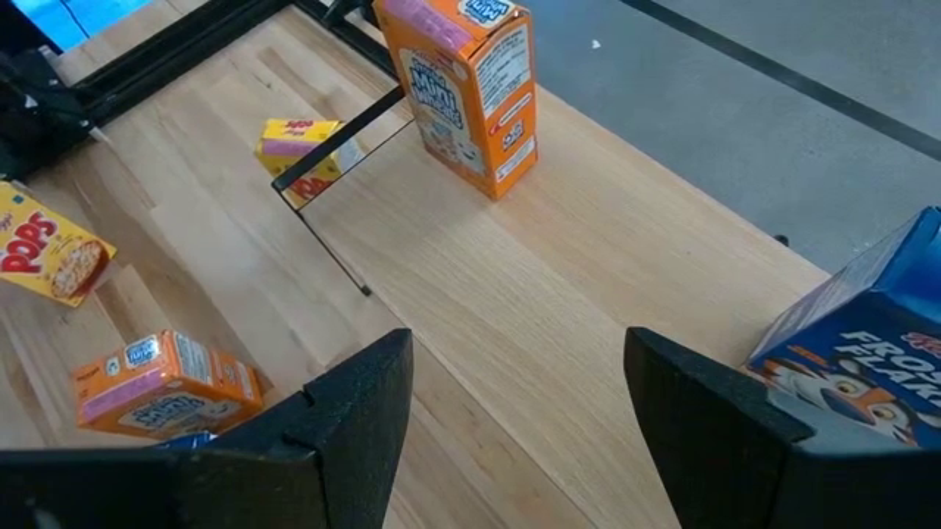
> How far must you still advance to be level with the blue box at pixel [866, 338], in millimetres?
The forward distance from the fingertips along the approach axis to the blue box at pixel [866, 338] is 52 millimetres.
> Determine the left-right offset of the blue box at pixel [866, 338] from the fingertips. I need it in millimetres.
The lateral offset of the blue box at pixel [866, 338] from the gripper fingertips is 126 millimetres to the right.
